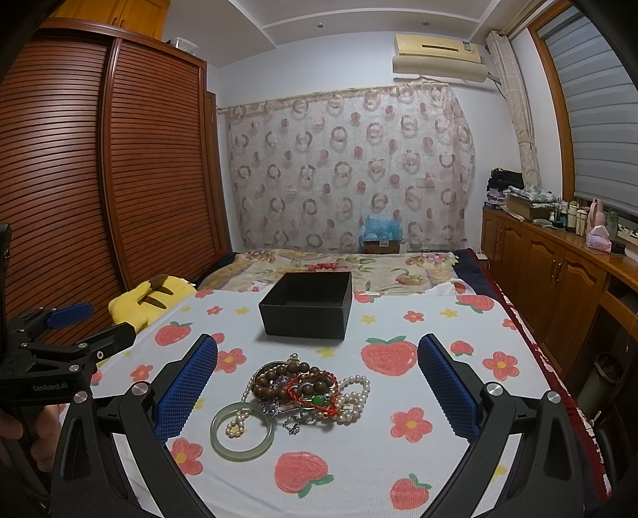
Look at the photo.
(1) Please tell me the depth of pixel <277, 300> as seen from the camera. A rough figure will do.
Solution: 17 inches.
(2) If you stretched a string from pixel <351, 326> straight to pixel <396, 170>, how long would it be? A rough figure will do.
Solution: 77 inches.
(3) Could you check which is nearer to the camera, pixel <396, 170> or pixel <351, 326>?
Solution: Pixel <351, 326>.
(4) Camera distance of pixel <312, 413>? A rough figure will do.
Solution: 9 inches.
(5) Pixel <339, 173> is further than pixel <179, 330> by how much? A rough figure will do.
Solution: 65 inches.
